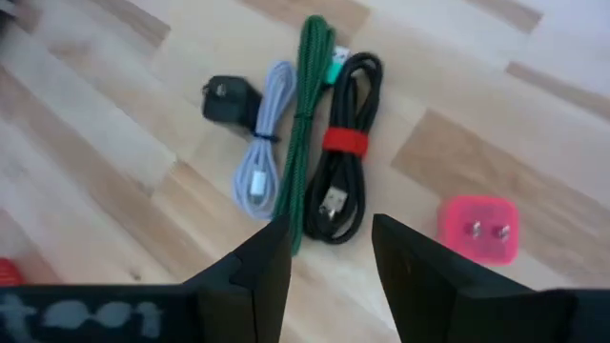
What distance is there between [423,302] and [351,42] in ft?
0.661

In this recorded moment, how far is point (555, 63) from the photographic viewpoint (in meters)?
0.189

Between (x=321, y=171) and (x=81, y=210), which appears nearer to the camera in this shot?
(x=321, y=171)

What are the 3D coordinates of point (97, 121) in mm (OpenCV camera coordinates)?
(-196, -50, 287)

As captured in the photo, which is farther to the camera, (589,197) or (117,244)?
(117,244)

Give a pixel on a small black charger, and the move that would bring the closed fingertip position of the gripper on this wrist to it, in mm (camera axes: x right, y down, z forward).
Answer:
(228,99), offset (-63, -69, 97)

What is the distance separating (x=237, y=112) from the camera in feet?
0.675

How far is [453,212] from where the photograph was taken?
16.0cm

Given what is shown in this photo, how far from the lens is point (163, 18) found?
0.917 ft

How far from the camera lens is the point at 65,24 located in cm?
31.4

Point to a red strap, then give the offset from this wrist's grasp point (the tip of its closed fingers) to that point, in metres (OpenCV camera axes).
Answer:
(341, 142), offset (0.012, -0.039, 0.083)

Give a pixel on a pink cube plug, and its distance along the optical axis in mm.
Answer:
(478, 229), 154 mm

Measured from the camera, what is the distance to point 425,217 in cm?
19.9

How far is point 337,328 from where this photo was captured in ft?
0.674

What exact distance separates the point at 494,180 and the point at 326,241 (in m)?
0.112

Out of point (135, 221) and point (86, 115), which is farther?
point (86, 115)

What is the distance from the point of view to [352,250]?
0.209 metres

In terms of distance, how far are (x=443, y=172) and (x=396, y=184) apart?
31 millimetres

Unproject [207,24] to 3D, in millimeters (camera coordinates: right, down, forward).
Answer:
(-86, -130, 265)

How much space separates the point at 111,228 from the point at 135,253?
0.035 meters
